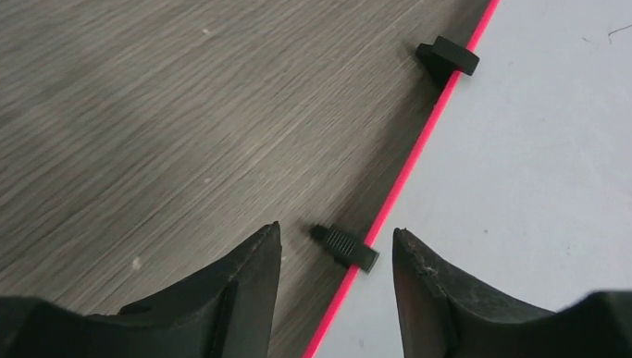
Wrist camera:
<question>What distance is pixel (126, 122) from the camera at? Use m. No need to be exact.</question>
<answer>0.17 m</answer>
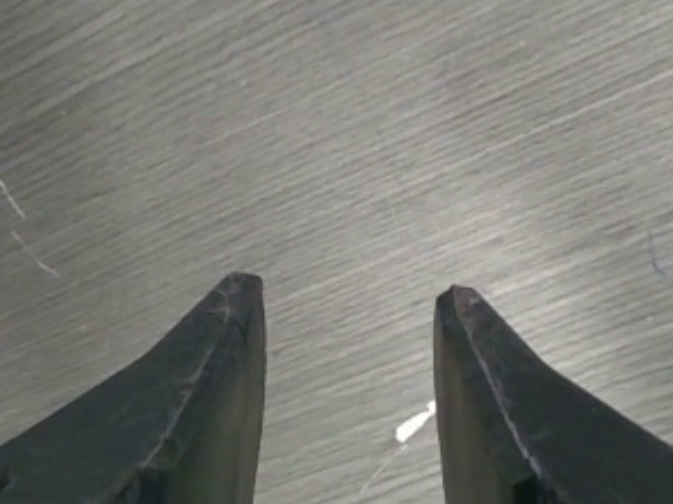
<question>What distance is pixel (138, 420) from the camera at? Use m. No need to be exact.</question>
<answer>0.09 m</answer>
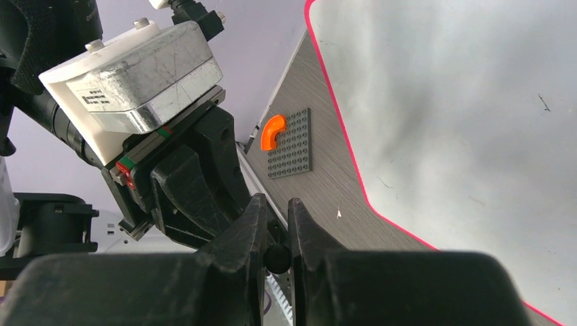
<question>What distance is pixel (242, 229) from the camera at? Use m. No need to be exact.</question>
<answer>0.10 m</answer>
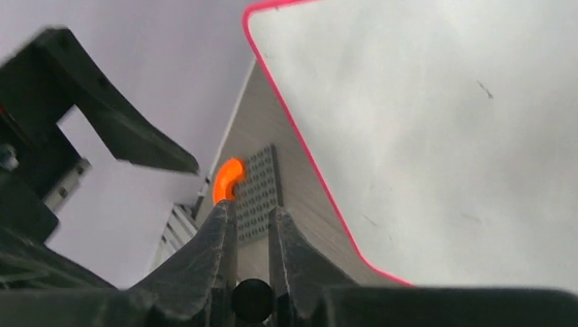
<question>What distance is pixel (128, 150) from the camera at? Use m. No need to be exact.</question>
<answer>0.29 m</answer>
